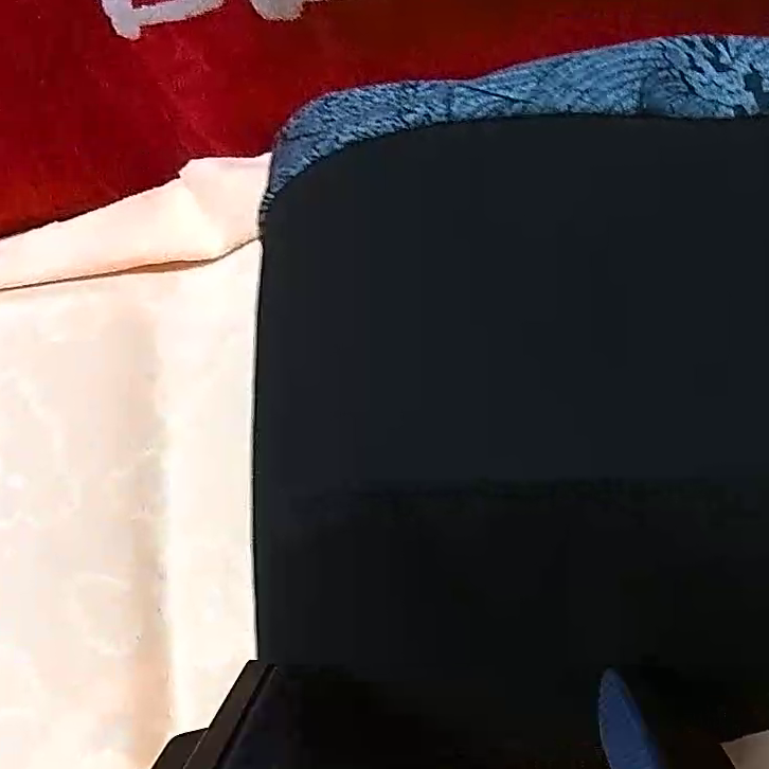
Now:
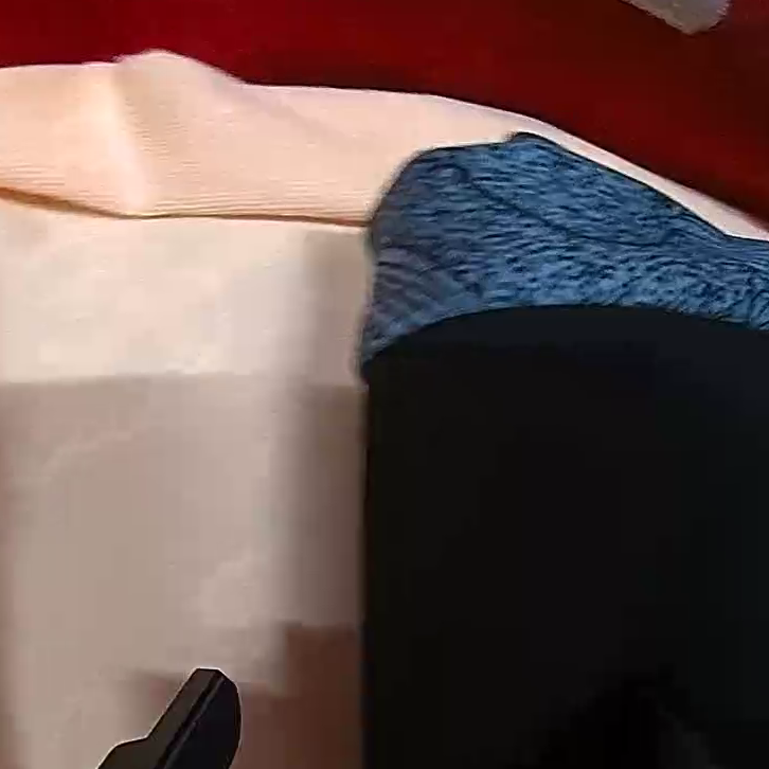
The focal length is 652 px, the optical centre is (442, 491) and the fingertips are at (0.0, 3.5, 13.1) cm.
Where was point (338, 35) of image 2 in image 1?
[270, 107]
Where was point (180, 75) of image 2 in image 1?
[210, 168]
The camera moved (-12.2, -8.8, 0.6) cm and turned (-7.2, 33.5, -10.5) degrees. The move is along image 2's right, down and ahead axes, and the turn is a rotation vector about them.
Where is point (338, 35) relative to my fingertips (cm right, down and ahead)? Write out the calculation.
Match in image 1: (270, 107)
Lens distortion: large, but it mostly cancels out here
Without the rotation = (270, 107) rotated by (7.2, -33.5, 10.5) degrees = (-199, -303)
Shift in x = -199 - 338 = -537 px
Pixels from centre = -199 - 442 = -641 px
Depth = (focal length * move right - pixels from centre * move ahead) / shift = (652 * (-12.2) - (-641) * 0.6) / (-537) = (-7954.4 - (-384.6)) / (-537) = -7569.8 / (-537) = 14.1 cm
Right of the camera: about -2.8 cm
Down from the camera: about -12.2 cm
Offset = (right, down, depth) - fingertips = (-2.8, -12.2, 14.1) - (0.0, 3.5, 13.1) = (-2.8, -15.7, 1.0) cm
Between the fingers? no
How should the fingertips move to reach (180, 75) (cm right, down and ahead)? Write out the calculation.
Match in image 1: (210, 168)
Lens distortion: large, but it mostly cancels out here
Without the rotation = (210, 168) rotated by (7.2, -33.5, 10.5) degrees = (-351, -277)
Shift in x = -351 - 180 = -531 px
Pixels from centre = -351 - 442 = -793 px
Depth = (focal length * move right - pixels from centre * move ahead) / shift = (652 * (-12.2) - (-793) * 0.6) / (-531) = (-7954.4 - (-475.8)) / (-531) = -7478.6 / (-531) = 14.1 cm
Right of the camera: about -7.2 cm
Down from the camera: about -11.4 cm
Offset = (right, down, depth) - fingertips = (-7.2, -11.4, 14.1) - (0.0, 3.5, 13.1) = (-7.2, -14.9, 1.0) cm
Between the fingers? no
